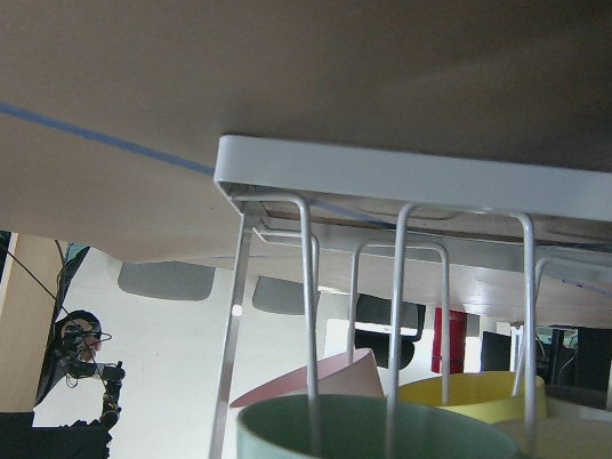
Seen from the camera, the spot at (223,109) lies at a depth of 14.1 centimeters.
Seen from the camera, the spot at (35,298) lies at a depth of 108.7 centimeters.
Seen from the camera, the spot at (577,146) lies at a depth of 13.7 centimeters.
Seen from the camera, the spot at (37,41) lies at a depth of 11.6 centimeters.
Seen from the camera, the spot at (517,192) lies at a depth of 15.2 centimeters.
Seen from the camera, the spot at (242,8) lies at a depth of 9.3 centimeters.
